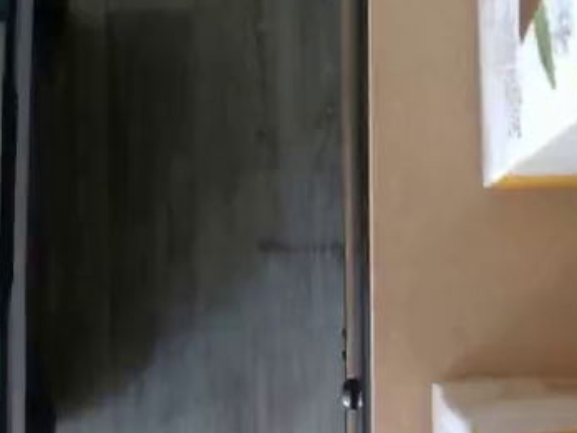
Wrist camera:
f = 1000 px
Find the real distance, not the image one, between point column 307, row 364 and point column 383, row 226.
Estimated: 72.9 cm.
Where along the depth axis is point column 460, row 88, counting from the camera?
I'd estimate 25.6 cm.
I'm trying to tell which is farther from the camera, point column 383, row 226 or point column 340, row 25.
point column 340, row 25
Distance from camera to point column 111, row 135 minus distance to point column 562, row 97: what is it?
About 84.4 cm further away.
